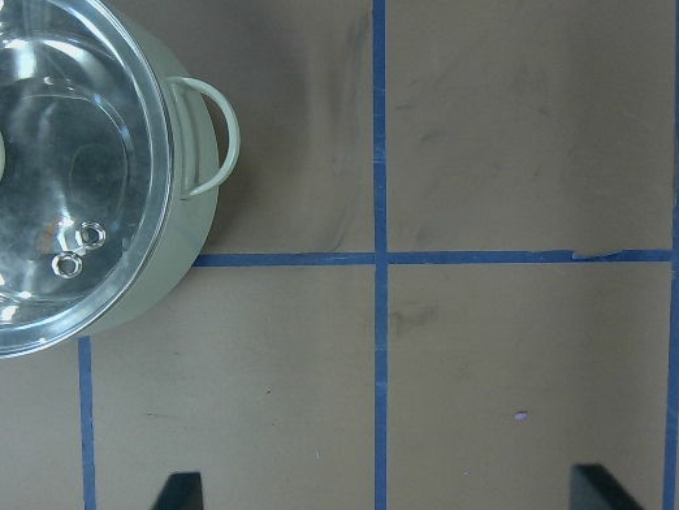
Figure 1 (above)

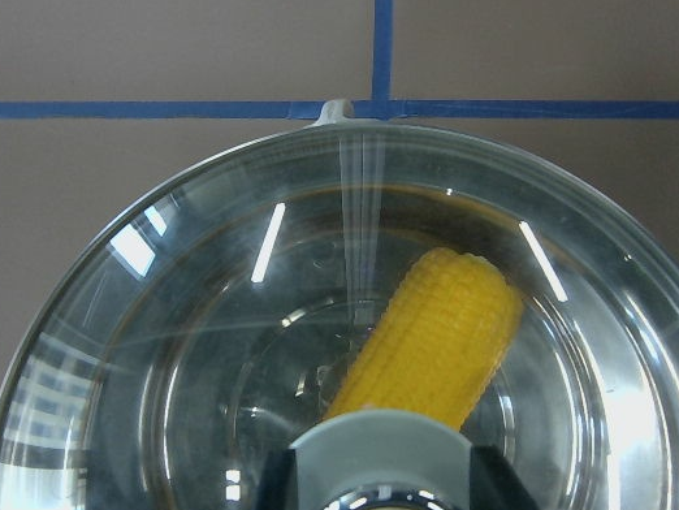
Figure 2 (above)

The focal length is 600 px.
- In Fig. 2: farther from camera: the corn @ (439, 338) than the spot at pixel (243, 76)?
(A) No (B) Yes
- (A)
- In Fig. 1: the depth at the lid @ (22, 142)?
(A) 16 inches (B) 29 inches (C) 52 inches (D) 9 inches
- (A)
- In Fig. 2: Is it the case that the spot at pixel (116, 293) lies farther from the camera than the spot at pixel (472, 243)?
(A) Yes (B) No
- (B)
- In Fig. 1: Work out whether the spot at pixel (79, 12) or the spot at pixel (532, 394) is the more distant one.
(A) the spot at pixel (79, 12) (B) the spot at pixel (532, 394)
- (B)
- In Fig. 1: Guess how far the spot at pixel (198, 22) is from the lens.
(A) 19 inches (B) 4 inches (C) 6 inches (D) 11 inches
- (A)
